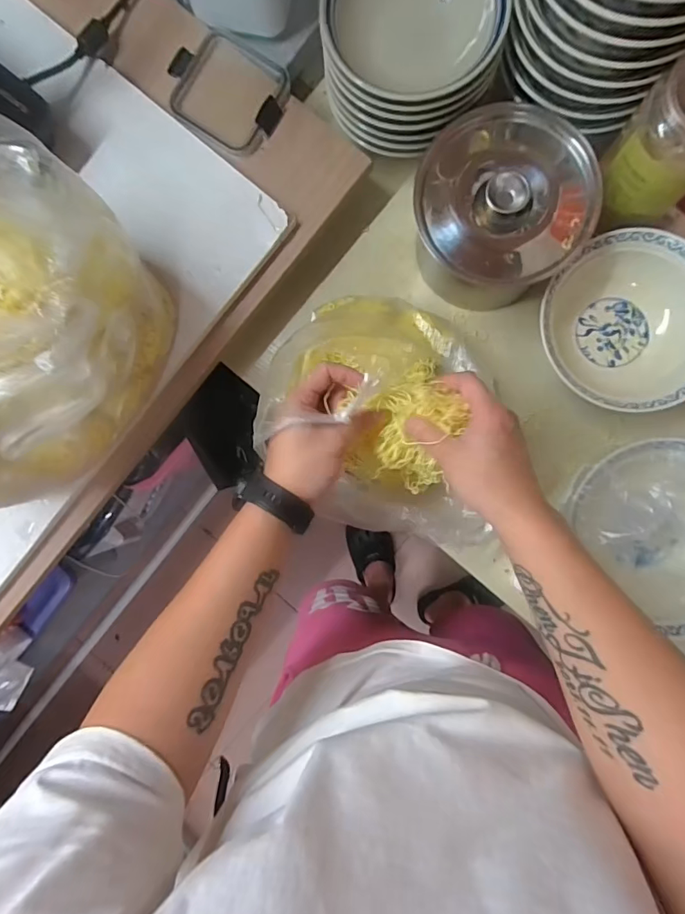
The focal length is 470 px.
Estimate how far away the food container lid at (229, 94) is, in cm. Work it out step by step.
Edges: (172, 60), (277, 127)
Actual size ~ 13.7 cm
Size in pixels = sqrt((277 - 172)**2 + (127 - 60)**2) = 125 px
Depth = focal length * actual size / size in pixels = 470 * 13.7 / 125 = 51.5 cm
